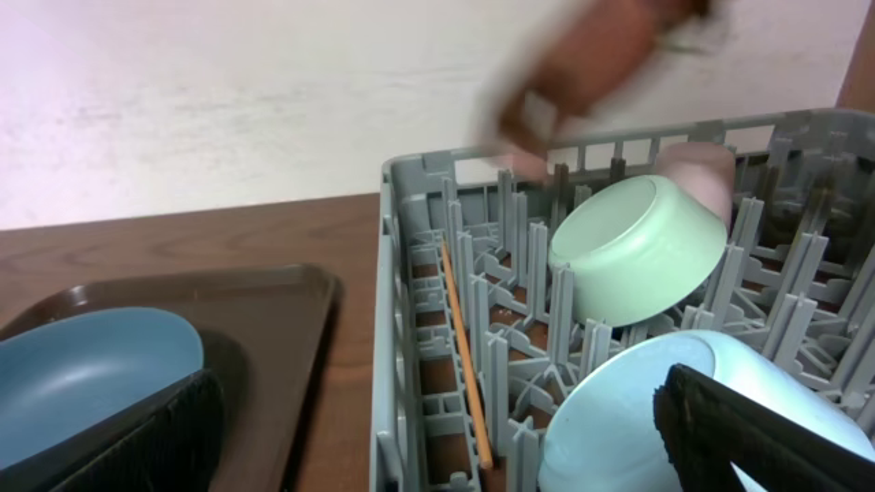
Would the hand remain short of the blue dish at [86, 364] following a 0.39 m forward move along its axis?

no

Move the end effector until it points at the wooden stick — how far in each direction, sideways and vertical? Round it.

right: 0.03 m and down: 0.14 m

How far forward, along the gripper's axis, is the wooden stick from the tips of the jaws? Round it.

0.14 m

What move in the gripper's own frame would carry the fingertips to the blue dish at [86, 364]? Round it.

left: 0.27 m, down: 0.15 m and forward: 0.20 m

